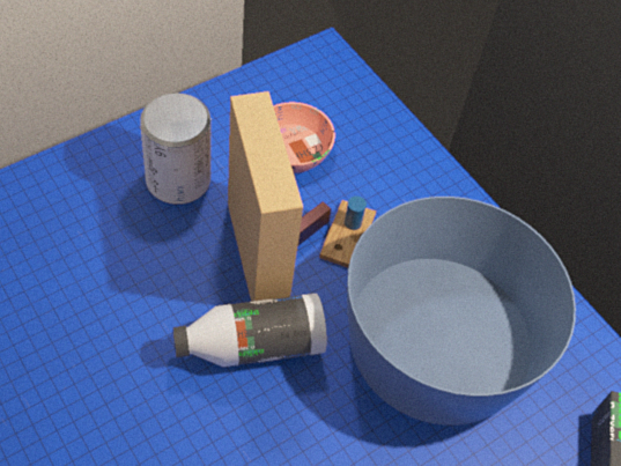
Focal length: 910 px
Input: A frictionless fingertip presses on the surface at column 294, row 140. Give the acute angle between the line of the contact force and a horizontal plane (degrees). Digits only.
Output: 90
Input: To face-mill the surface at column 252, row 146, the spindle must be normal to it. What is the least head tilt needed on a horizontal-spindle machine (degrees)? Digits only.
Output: 90
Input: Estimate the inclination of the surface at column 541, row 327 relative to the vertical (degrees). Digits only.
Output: 9
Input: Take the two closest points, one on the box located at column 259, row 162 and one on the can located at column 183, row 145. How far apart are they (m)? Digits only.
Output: 0.03
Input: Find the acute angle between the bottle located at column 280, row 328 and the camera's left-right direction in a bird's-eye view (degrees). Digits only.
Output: 12
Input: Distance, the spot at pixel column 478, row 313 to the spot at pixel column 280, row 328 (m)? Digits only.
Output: 0.22
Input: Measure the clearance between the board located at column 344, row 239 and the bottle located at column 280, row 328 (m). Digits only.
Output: 0.07
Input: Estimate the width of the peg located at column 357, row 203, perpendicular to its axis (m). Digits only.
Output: 0.02
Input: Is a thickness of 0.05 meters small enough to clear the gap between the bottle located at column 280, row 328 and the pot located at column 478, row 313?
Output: no
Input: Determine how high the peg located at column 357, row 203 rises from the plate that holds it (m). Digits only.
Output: 0.04
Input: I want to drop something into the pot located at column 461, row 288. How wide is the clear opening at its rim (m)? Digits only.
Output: 0.21
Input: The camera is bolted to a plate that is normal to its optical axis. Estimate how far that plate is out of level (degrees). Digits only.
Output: 34
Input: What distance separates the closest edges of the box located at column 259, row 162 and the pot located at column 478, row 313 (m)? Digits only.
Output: 0.05
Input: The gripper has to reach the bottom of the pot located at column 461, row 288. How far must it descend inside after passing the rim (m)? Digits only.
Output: 0.10
